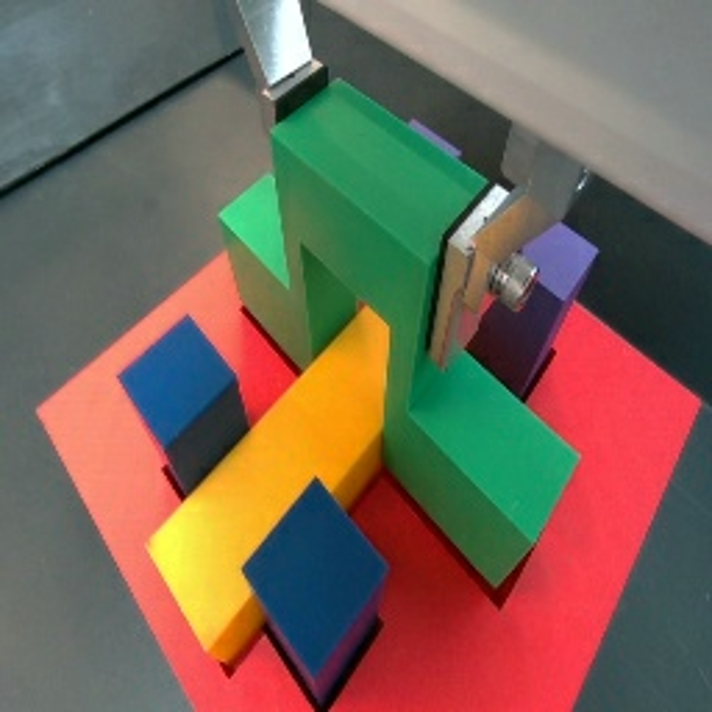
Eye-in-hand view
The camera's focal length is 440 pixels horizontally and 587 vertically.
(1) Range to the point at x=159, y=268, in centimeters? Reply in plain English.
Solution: Maybe 31.4 centimeters.
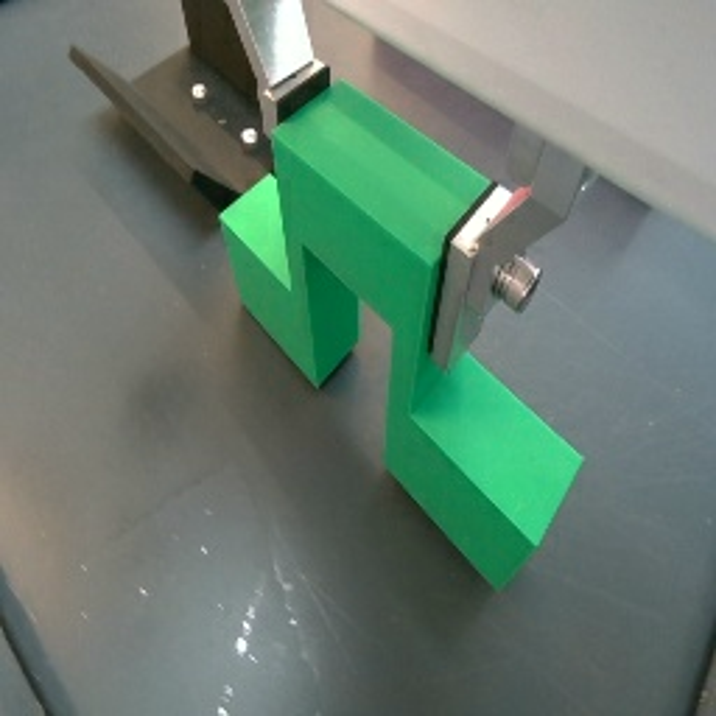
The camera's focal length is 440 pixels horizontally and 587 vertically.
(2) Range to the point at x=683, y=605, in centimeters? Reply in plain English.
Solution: Maybe 17.7 centimeters.
